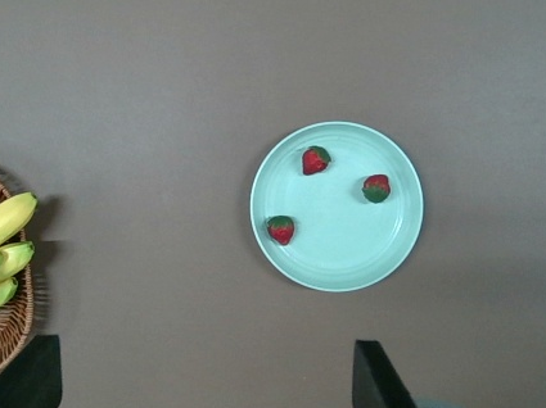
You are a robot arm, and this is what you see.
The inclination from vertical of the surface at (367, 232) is 86°.
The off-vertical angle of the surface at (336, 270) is 65°.
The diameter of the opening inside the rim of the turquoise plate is 7.4in.
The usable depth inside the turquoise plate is 0.8in.
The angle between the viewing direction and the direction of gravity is 4°.
